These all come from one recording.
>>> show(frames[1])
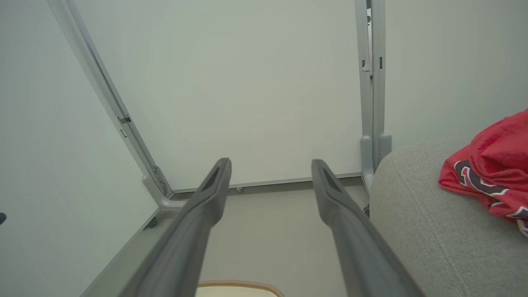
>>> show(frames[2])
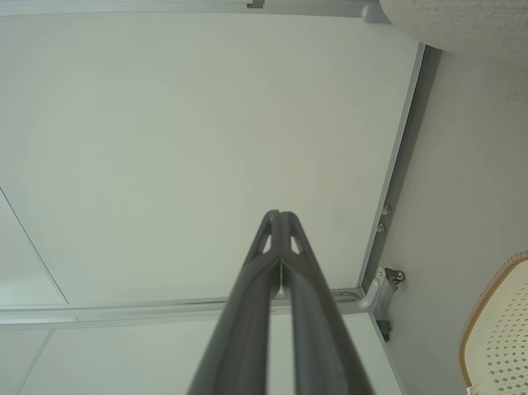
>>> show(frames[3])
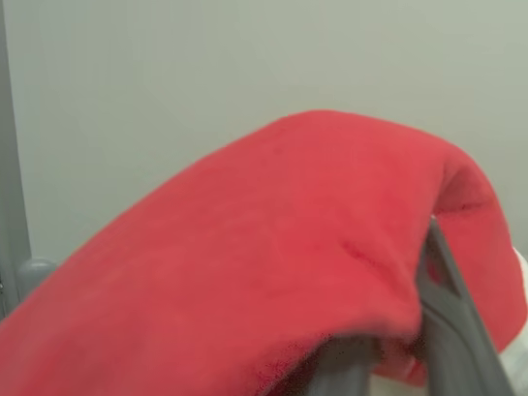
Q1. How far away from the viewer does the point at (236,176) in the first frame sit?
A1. Looks like 930 mm.

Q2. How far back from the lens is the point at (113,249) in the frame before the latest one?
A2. 913 mm from the camera.

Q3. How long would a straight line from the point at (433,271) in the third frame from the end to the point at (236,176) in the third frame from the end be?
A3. About 769 mm.

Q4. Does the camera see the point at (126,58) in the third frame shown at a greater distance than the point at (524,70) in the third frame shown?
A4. No

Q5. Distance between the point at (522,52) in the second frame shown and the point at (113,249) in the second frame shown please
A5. About 1048 mm, straight-line.

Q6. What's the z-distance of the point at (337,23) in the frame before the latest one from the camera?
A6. It's about 615 mm away.

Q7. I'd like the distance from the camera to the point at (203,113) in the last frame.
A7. It's about 615 mm away.

